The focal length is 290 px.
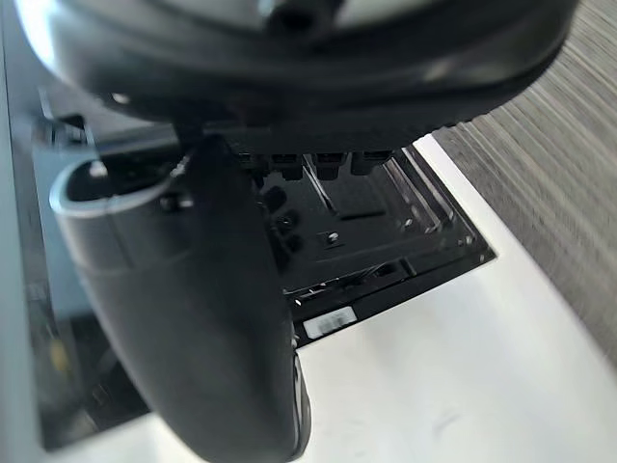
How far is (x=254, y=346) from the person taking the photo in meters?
0.060

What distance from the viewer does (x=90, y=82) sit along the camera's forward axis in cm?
4.6

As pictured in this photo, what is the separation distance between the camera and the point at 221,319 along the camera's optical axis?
5.4 cm

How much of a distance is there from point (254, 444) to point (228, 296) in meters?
0.040

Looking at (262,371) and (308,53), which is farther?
(262,371)

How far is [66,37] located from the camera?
0.040 m

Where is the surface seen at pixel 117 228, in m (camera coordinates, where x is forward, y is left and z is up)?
(0.043, 0.029, 0.001)

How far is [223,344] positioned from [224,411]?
1.7 cm

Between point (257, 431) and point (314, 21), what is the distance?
80 mm

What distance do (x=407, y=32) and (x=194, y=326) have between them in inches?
2.29

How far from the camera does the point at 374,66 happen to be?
44 millimetres

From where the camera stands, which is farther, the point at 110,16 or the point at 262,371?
the point at 262,371

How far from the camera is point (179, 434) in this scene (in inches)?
2.47

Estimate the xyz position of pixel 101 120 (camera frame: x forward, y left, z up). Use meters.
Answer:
(0.049, 0.036, 0.020)

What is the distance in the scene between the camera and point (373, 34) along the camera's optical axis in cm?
4.1

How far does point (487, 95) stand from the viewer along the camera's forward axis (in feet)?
0.172

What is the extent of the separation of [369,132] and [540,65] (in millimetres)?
32

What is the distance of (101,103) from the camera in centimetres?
4.9

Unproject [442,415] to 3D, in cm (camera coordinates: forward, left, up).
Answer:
(26.0, -11.4, -16.0)
